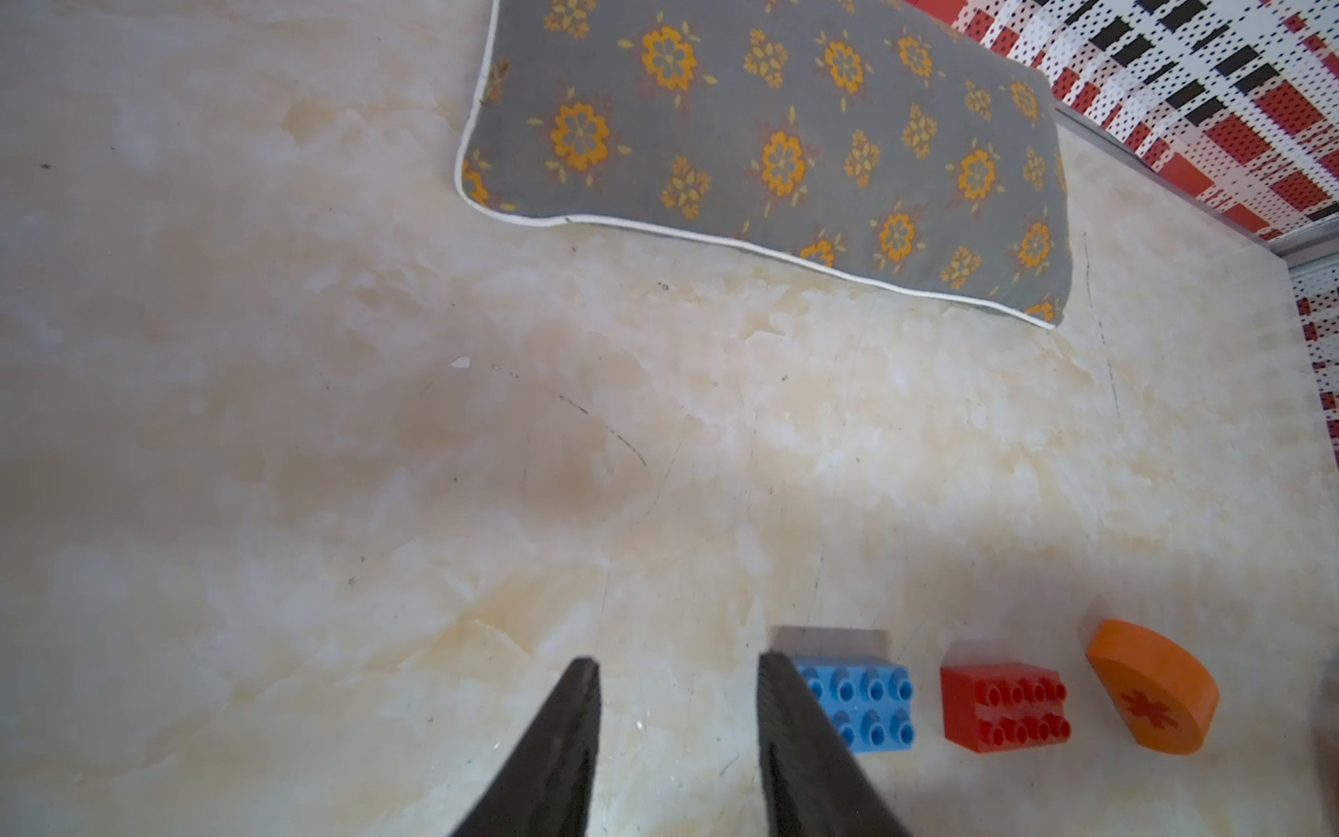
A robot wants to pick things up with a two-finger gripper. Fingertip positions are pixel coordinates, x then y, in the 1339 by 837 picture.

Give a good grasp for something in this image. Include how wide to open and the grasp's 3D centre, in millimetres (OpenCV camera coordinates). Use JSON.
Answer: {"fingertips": [[992, 642], [1004, 764]], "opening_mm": 55, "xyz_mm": [170, 143, 249]}

